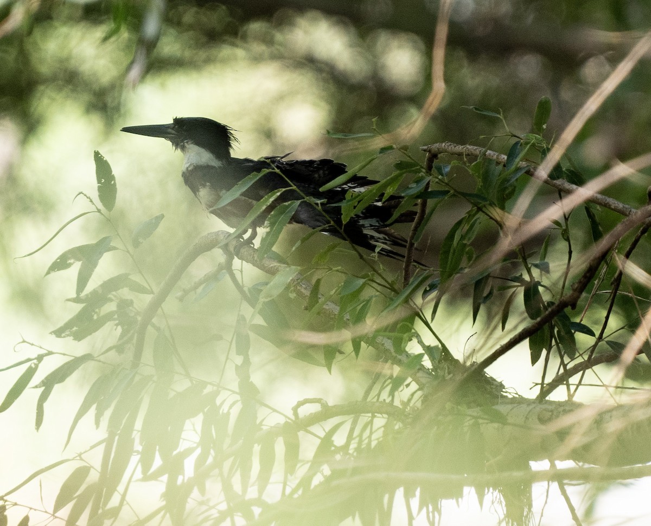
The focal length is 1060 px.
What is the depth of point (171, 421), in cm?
80.3
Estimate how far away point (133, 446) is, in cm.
84.2
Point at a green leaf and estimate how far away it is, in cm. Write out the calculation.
Location: (120, 455)
Edge pixels: (104, 506), (136, 405)
Size in pixels = sqrt((136 - 104)**2 + (506 - 405)**2) = 106 px
Real size ~ 8.2 cm
Depth = focal length * real size / size in pixels = 1060 * 8.2 / 106 = 82.0 cm
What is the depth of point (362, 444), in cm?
79.2
